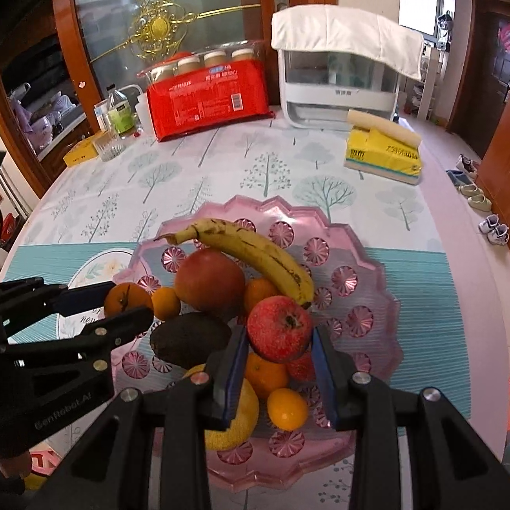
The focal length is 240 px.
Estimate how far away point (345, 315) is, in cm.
21.5
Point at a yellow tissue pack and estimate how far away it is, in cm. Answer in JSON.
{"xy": [385, 157], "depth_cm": 33.7}
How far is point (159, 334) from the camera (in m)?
0.20
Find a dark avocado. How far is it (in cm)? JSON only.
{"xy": [188, 339], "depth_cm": 19.0}
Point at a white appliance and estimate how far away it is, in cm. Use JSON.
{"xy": [341, 98], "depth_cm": 37.8}
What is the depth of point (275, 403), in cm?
16.3
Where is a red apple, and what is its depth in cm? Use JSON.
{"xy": [279, 328], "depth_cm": 10.7}
